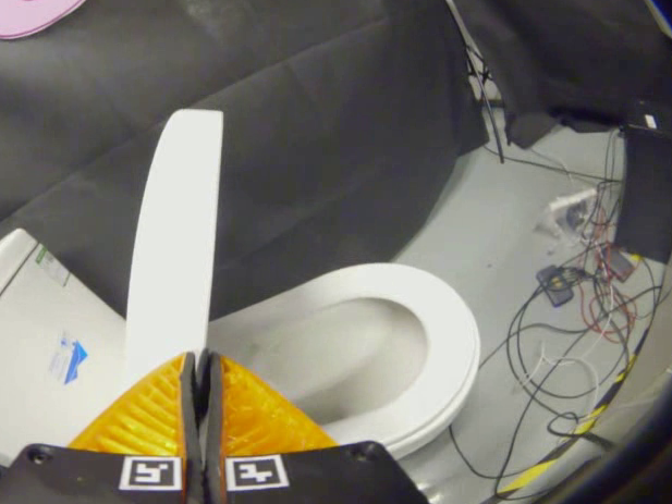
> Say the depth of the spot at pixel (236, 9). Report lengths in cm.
51.1cm.
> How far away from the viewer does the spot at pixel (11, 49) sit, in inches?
12.3in.
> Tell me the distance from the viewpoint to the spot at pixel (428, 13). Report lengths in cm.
79.1cm.
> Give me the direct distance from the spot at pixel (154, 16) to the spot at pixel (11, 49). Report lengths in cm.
27.3cm.
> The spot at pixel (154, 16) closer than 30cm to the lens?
No.
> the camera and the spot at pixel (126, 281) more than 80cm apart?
No.
